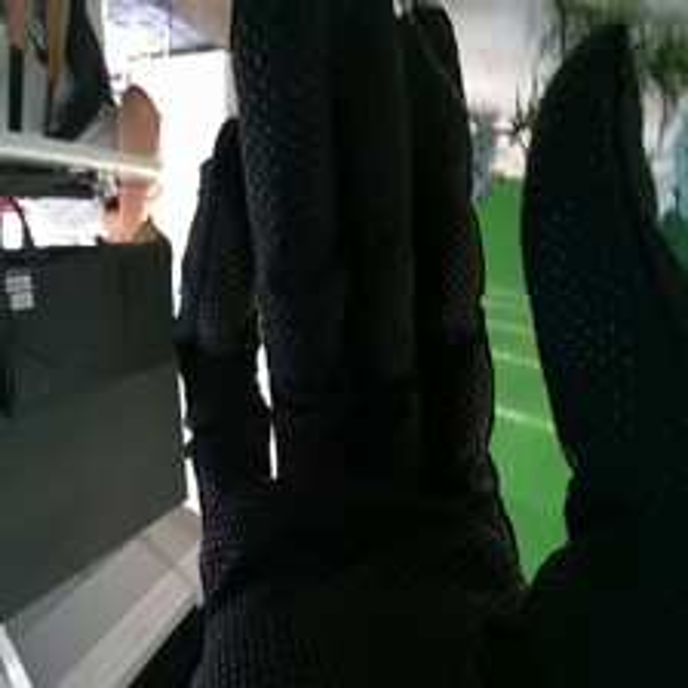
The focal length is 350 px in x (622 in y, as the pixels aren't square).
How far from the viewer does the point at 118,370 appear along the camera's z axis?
713 millimetres

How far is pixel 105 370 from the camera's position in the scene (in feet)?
2.293

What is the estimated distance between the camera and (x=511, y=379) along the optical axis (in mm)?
1368

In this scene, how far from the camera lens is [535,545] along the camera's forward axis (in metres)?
1.365
